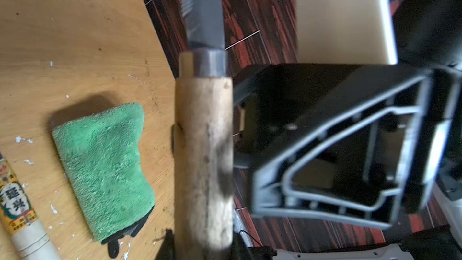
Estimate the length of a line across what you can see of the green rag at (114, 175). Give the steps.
Actual size ≈ 13.6 cm
Edge pixels: (94, 114), (131, 225)
Apparent size = sqrt((131 - 94)^2 + (225 - 114)^2) = 117 px
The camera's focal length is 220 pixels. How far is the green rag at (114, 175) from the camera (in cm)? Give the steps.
Distance = focal length * actual size / apparent size = 220 * 13.6 / 117 = 25.6 cm
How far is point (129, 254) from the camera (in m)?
0.307
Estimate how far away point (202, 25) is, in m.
0.062
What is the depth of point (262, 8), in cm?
56.3
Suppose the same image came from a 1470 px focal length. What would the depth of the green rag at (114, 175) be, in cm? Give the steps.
Distance = focal length * actual size / apparent size = 1470 * 13.6 / 117 = 170.9 cm
